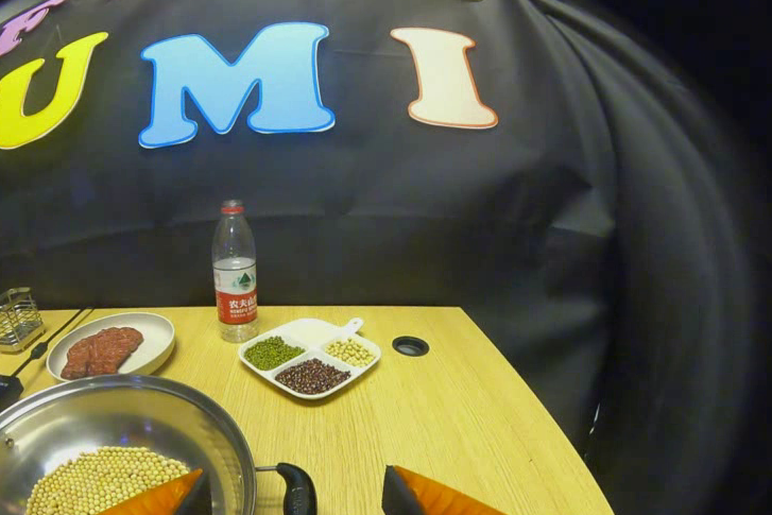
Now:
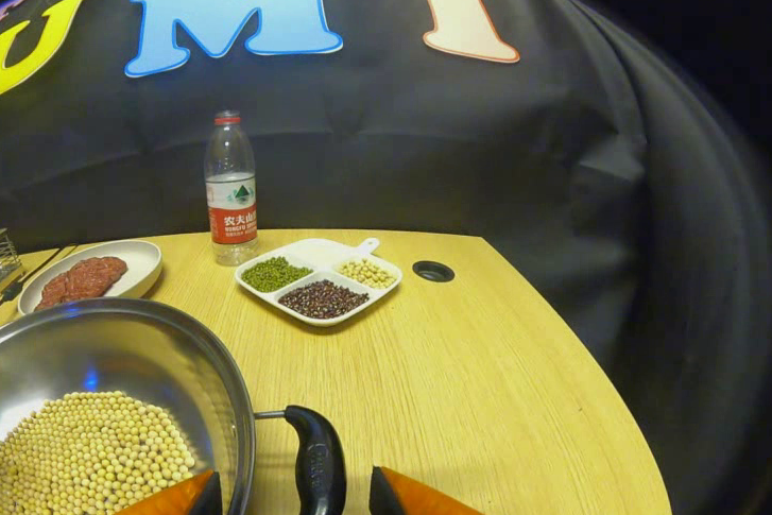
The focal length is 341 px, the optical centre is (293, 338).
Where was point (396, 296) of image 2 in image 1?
[375, 372]
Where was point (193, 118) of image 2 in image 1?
[202, 195]
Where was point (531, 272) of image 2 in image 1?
[507, 333]
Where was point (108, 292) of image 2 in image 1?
[128, 361]
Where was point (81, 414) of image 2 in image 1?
[112, 464]
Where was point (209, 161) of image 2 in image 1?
[216, 246]
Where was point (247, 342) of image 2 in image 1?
[249, 412]
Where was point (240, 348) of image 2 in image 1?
[243, 417]
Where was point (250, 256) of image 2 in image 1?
[251, 334]
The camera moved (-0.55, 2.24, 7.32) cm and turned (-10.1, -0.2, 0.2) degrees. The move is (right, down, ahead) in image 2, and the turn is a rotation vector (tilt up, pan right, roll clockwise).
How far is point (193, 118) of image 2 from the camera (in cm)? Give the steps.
Same point in image 1: (202, 195)
Lens distortion: too large to triangulate
Depth by eye ≈ 40.1 cm
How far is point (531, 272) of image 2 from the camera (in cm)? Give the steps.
Same point in image 1: (507, 333)
Lens distortion: too large to triangulate
Depth by eye ≈ 50.9 cm
